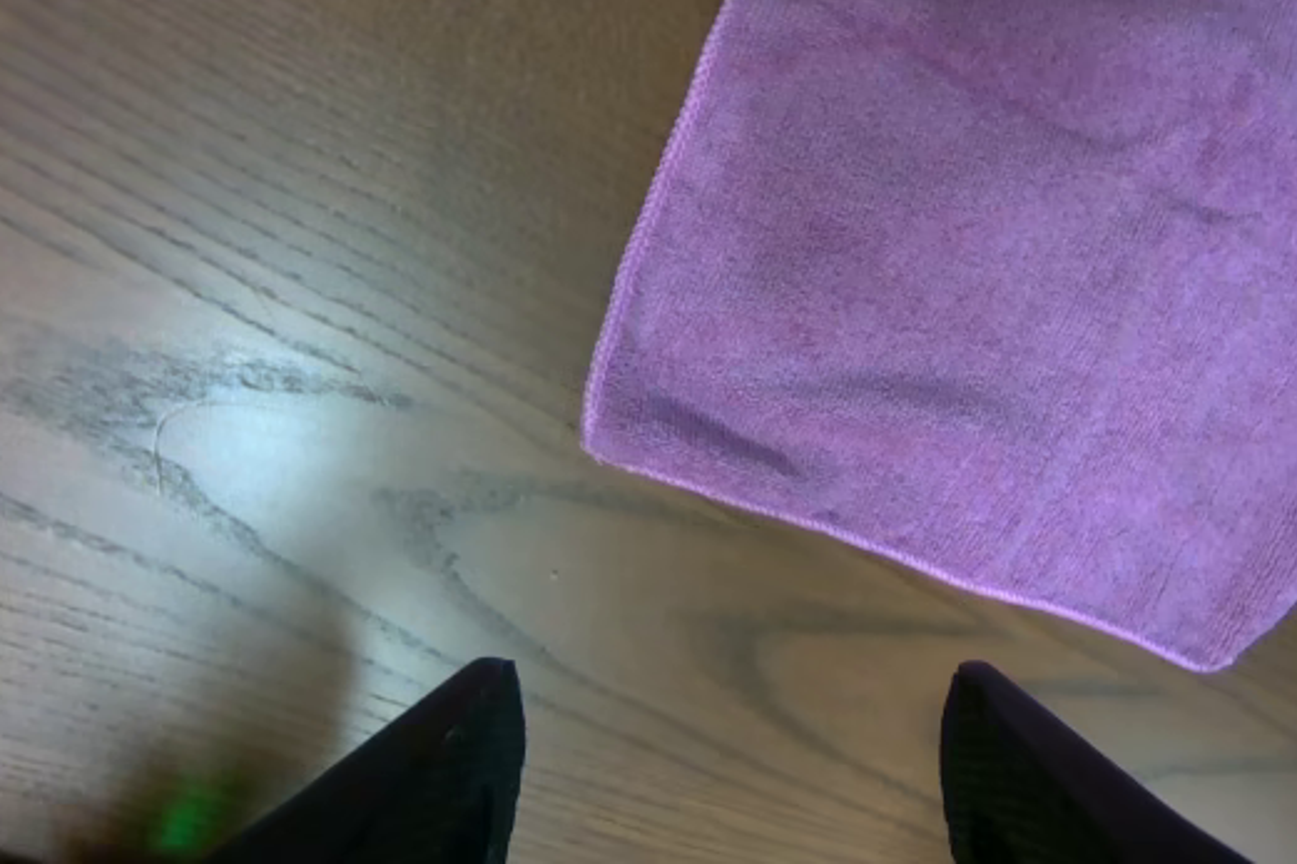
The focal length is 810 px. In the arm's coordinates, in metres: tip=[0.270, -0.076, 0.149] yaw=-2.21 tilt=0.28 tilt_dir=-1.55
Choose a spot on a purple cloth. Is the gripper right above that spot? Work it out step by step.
Purple cloth: pixel (1071, 265)
Where the gripper would land: (604, 382)
Error right in the picture ≈ 0.154 m
Error up in the picture ≈ 0.033 m
Picture right, in the arm's axes = (cos(yaw), sin(yaw)) = (cos(-2.21), sin(-2.21)) = (-0.597, -0.803)
Picture up, in the arm's axes = (-sin(yaw), cos(yaw)) = (0.803, -0.597)
Move = error right × picture right + error up × picture up = 0.154 × (-0.597, -0.803) + 0.033 × (0.803, -0.597) = (-0.065, -0.143) m
New position = tip + move = (0.270, -0.076) + (-0.065, -0.143) = (0.205, -0.219) m
Length of the move = √((-0.065)² + (-0.143)²) = 0.157 m
Lined up (within 0.02 m)? 0.157 ≥ 0.02, so no
